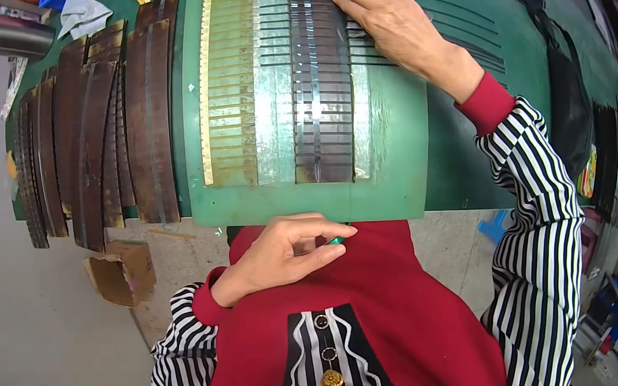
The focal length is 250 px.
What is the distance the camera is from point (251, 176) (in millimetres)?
283

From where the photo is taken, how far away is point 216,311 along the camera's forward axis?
0.823 ft

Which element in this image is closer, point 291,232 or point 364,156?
point 291,232

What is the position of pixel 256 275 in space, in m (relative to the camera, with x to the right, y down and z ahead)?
(-0.053, 0.085, 0.245)

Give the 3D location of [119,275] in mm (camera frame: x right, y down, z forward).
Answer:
(-805, 342, 813)

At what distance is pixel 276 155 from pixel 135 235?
44.05 inches

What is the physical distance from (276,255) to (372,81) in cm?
22.5

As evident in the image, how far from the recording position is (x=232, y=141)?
0.894ft

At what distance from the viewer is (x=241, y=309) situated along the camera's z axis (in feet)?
0.754

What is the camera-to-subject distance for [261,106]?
0.893 ft

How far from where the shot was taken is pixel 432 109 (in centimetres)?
29.2

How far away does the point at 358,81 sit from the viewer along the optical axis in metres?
0.272

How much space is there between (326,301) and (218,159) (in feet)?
0.631

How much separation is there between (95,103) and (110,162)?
0.085m

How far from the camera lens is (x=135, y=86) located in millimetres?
245

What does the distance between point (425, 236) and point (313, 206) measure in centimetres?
103.2

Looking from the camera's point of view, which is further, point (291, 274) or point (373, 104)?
point (373, 104)

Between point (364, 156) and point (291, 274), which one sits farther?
point (364, 156)

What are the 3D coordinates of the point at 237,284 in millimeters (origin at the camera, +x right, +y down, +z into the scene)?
(-76, 97, 251)

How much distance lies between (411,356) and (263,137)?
0.259m

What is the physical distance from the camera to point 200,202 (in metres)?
0.287
